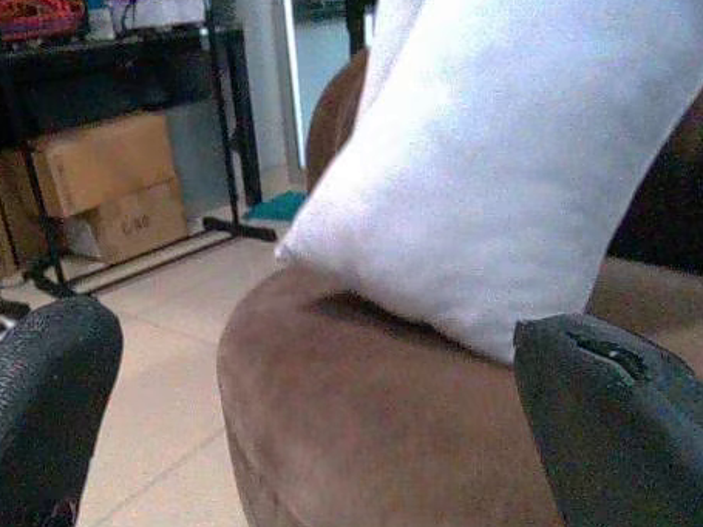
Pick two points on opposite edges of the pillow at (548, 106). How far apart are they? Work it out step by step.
Real size ≈ 22.6 cm
Opposite edges: (410, 29), (649, 163)
Size in pixels = √((649 − 410)² + (163 − 29)²) = 274 px
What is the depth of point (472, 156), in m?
0.483
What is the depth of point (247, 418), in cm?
55.4
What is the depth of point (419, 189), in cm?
49.9
